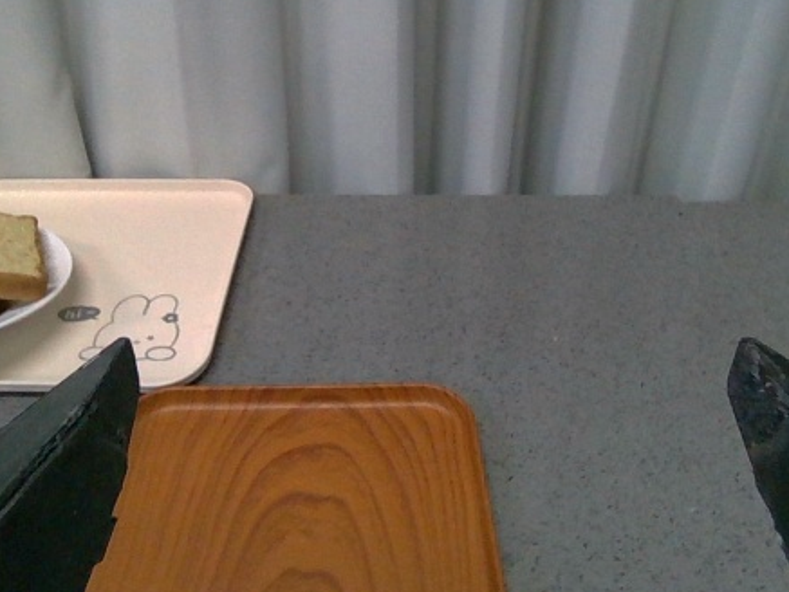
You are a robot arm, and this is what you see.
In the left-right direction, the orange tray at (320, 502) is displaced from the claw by 0.031 m to the left.
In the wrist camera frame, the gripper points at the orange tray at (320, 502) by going down.
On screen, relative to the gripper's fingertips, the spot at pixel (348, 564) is lower.
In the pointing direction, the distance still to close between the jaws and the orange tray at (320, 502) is 0.185 m.
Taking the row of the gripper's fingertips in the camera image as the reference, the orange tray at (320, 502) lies below it.
